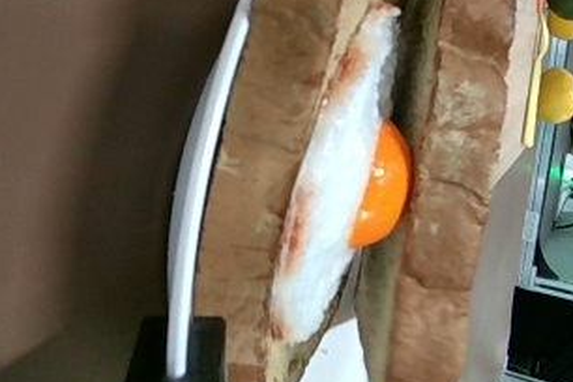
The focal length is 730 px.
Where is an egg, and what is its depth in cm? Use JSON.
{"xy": [315, 259], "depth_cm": 16.3}
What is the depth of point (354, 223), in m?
0.171
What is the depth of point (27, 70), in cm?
13.6
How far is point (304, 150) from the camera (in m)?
0.141
